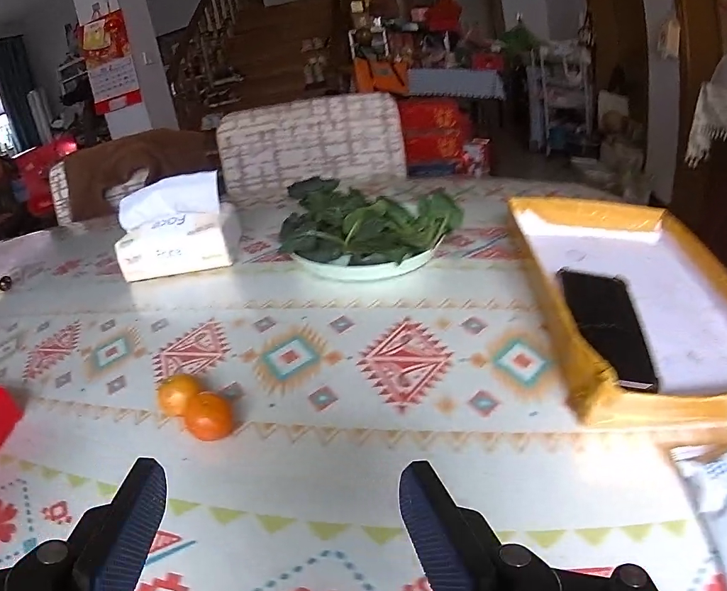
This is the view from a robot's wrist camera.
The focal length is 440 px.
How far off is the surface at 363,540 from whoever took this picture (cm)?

20.3

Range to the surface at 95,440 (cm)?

26.7

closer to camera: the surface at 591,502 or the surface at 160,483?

surface at 160,483

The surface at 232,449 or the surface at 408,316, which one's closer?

surface at 232,449

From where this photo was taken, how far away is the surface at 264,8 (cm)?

370.7

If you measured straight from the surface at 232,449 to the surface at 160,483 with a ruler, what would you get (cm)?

17.7

